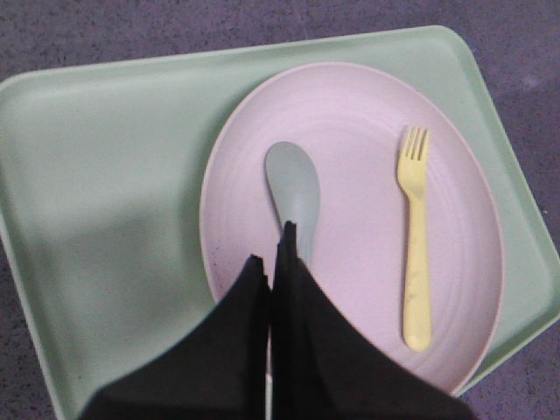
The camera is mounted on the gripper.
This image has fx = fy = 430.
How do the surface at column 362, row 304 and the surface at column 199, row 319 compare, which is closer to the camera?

the surface at column 199, row 319

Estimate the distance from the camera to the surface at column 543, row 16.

around 19 inches

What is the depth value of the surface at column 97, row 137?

around 9 inches

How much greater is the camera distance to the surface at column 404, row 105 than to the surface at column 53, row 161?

around 4 inches

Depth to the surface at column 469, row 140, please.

around 15 inches

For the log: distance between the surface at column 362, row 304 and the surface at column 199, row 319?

around 4 inches

